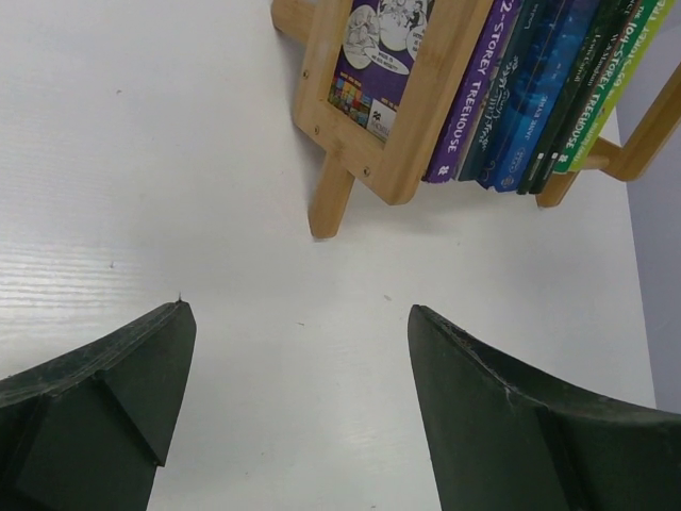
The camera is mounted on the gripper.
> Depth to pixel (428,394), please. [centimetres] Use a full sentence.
Pixel (428,394) lies at roughly 12.4 cm from the camera.
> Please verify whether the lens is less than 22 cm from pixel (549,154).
nope
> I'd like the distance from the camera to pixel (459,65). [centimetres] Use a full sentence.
The estimated depth of pixel (459,65) from the camera is 25.8 cm.
